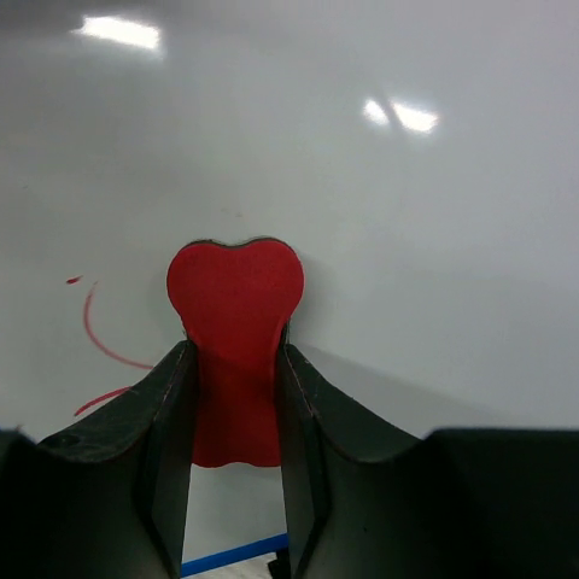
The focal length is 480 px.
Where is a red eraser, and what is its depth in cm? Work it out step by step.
Location: (235, 294)
Endpoints: (235, 246), (235, 461)
Apparent size = 461 - 246 = 215 px
Actual size ≈ 6.6 cm
Distance from the camera = focal length · actual size / apparent size = 480 · 6.6 / 215 = 14.7 cm
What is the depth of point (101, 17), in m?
0.14
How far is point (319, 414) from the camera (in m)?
0.09
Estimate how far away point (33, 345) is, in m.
0.16
